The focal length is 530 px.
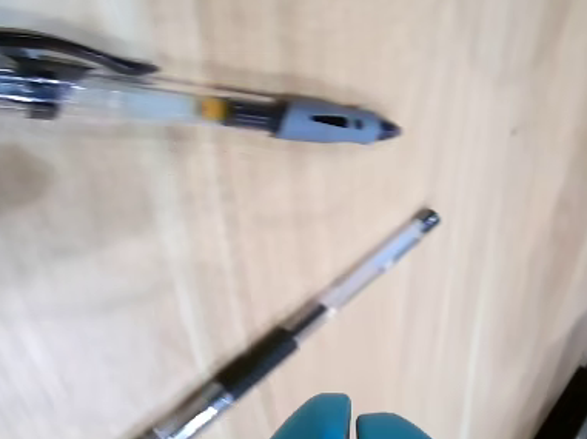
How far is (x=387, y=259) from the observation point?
0.723ft

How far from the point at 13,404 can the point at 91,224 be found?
4.8 centimetres

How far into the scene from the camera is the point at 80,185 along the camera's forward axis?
12.5 centimetres

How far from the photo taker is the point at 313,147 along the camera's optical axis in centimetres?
17.2

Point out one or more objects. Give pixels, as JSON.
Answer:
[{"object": "clear pen", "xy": [281, 341]}]

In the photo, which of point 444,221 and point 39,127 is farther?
point 444,221

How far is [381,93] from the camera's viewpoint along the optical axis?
187 mm

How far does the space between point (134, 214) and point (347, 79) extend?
8.0 centimetres

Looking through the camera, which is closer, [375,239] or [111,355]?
[111,355]

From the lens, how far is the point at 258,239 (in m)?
0.167

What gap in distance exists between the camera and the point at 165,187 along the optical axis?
0.140 meters

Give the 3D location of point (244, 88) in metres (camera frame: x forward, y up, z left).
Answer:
(0.147, 0.034, 0.013)

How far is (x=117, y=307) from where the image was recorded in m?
0.140

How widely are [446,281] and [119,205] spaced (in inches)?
6.98

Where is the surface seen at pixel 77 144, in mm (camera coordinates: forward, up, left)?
(122, 16, 47)

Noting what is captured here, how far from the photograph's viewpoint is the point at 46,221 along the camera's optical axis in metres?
0.122

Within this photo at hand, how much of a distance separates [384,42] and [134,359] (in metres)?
0.125

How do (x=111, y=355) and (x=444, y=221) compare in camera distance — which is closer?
(x=111, y=355)
